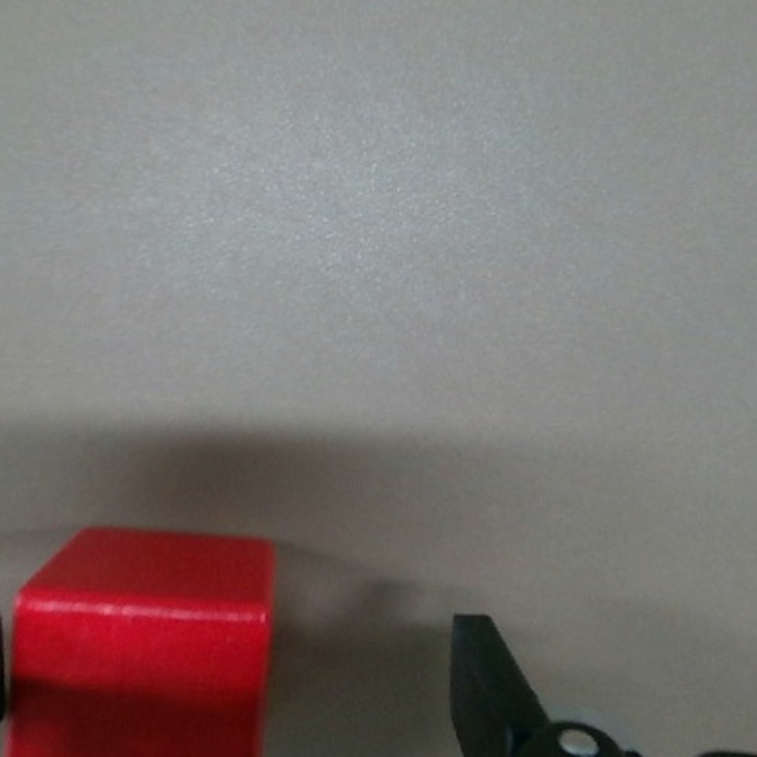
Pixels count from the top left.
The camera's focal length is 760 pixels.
Operator: Can you tell me how I should move the hand, sideways, vertically and forward or back, to get to the red block? A rough figure will do.
Robot: Should be 0.02 metres to the left, 0.01 metres up and 0.02 metres back.
